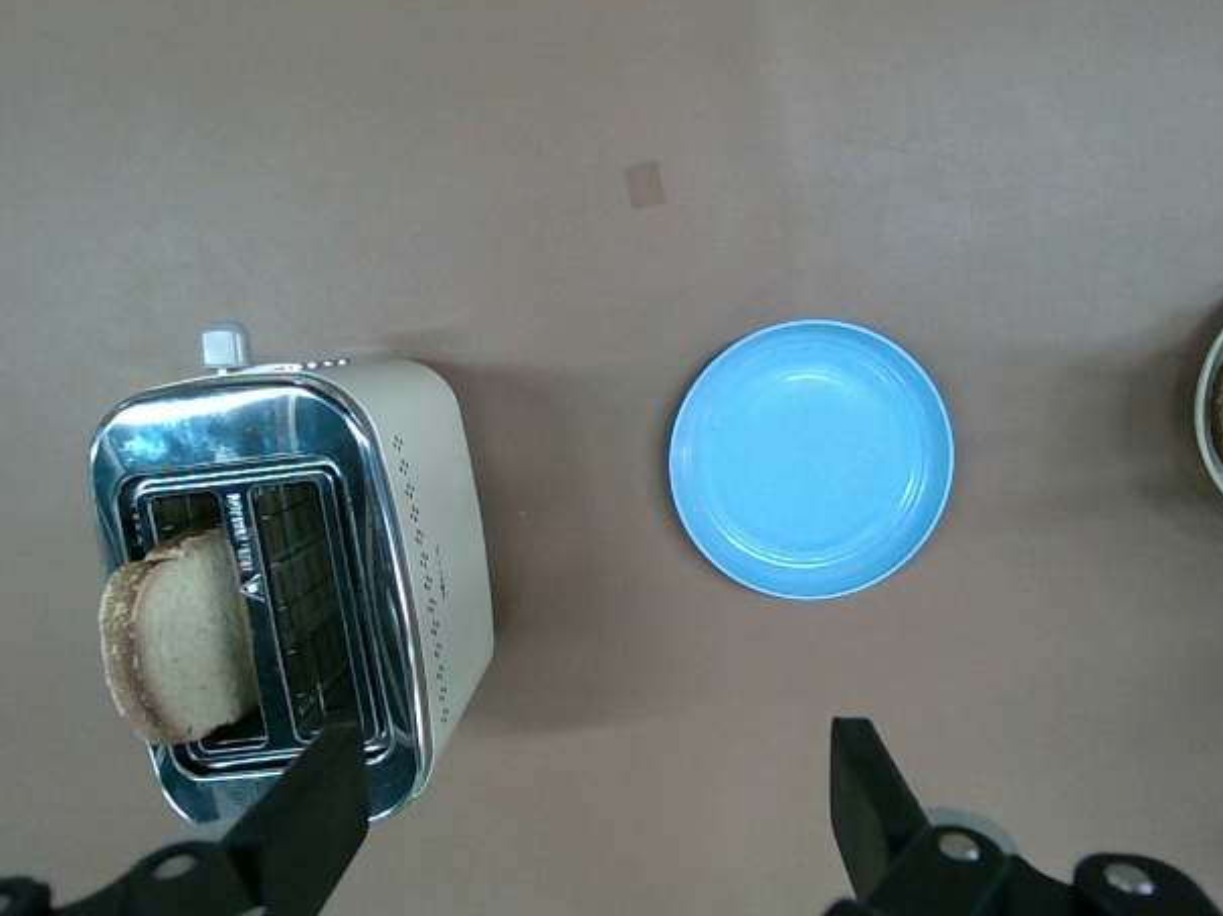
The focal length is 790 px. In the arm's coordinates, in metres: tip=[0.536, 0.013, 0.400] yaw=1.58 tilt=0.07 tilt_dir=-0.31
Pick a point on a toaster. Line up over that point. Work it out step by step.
Toaster: at (435, 532)
Where the gripper would land: (652, 435)
Gap right in the picture: about -0.125 m
Gap up in the picture: about -0.036 m
Picture right, in the arm's axes = (cos(yaw), sin(yaw)) = (cos(1.58), sin(1.58)) = (-0.009, 1.000)
Picture up, in the arm's axes = (-sin(yaw), cos(yaw)) = (-1.000, -0.009)
Move = gap right * picture right + gap up * picture up = -0.125 * (-0.009, 1.000) + (-0.036) * (-1.000, -0.009) = (0.037, -0.125) m
Target = tip + move = (0.536, 0.013) + (0.037, -0.125) = (0.573, -0.112) m
Length of the move = sqrt(0.037^2 + (-0.125)^2) = 0.130 m
Lined up before the move (within 0.02 m)? 0.130 >= 0.02, so no
